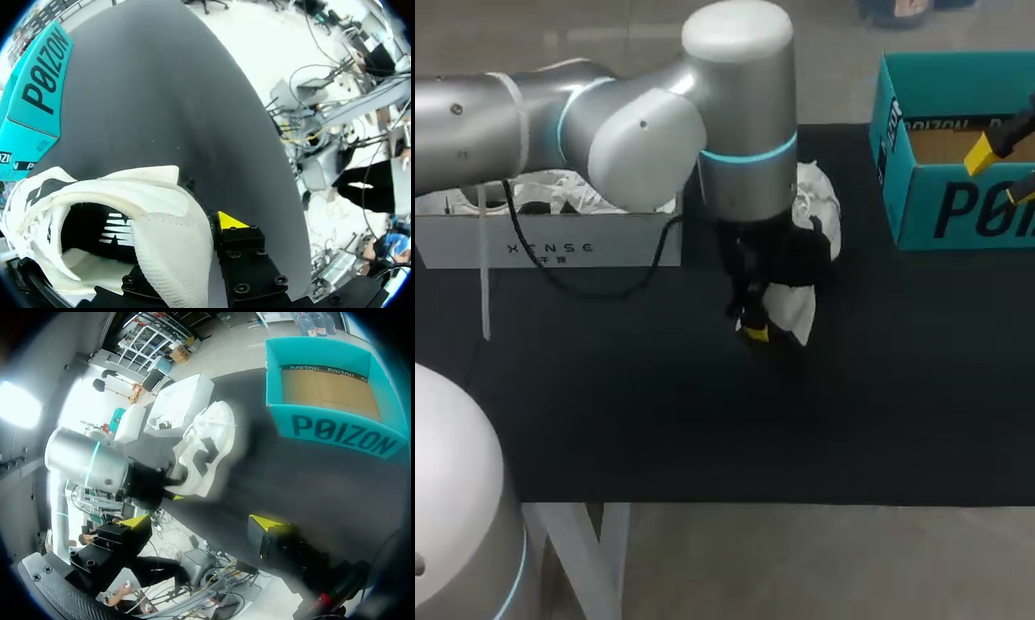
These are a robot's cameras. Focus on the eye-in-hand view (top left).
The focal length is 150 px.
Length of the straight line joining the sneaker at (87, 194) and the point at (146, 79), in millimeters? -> Around 227 millimeters, point to point.
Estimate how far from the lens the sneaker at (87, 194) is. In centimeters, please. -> I'd say 7.1 centimeters.
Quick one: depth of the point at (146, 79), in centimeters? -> Around 22.8 centimeters.
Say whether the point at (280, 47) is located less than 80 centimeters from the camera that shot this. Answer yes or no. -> no
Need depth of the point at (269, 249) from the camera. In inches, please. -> That's 7.9 inches.
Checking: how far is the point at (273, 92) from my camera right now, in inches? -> Somewhere near 35.3 inches.
